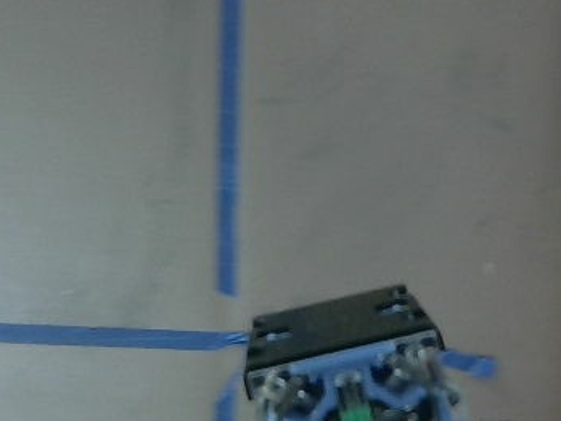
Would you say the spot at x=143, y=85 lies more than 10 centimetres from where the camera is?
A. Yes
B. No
A
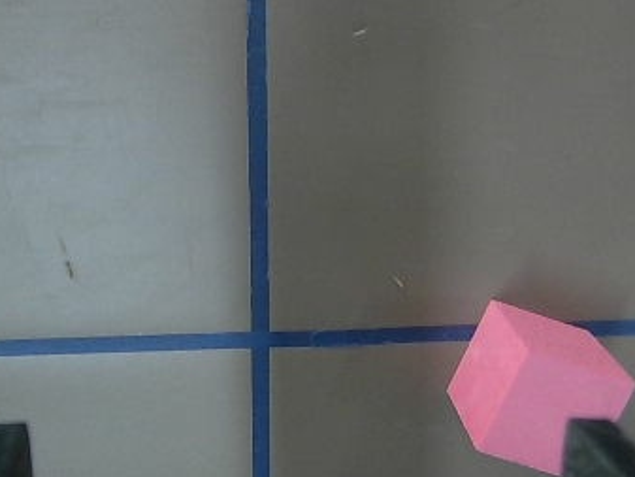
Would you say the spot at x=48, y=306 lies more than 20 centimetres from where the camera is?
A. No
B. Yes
B
